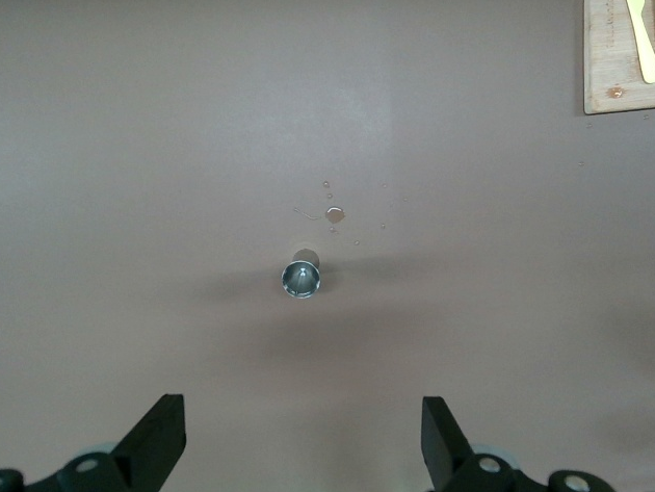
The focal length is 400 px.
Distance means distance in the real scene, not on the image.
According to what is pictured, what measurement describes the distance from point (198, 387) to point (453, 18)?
0.675 m

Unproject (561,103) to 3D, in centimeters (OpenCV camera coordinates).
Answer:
(33.9, -20.6, 57.6)

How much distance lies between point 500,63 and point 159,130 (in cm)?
49.6

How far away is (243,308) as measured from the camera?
0.629 m

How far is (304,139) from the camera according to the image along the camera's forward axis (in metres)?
0.585

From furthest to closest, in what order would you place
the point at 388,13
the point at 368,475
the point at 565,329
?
the point at 368,475, the point at 565,329, the point at 388,13

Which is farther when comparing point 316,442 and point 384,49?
point 316,442

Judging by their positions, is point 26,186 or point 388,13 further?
point 26,186

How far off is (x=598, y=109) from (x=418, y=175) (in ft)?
0.894

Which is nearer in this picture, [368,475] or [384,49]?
[384,49]

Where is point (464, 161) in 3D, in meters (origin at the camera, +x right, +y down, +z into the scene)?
(0.201, -0.124, 0.591)

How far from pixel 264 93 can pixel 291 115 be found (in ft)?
0.162

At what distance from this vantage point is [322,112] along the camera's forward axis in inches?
22.77

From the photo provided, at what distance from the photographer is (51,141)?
58.5cm

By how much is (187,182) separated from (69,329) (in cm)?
30.5

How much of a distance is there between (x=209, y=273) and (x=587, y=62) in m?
0.624

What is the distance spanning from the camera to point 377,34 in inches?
22.07

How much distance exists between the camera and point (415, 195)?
59.9cm

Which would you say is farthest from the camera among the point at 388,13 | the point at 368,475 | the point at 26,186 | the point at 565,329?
the point at 368,475

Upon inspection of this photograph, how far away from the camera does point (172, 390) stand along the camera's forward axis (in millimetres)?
653

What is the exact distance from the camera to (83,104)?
576mm

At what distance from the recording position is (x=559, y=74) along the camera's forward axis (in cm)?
56.9

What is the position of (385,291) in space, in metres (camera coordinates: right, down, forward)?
(0.089, 0.071, 0.625)
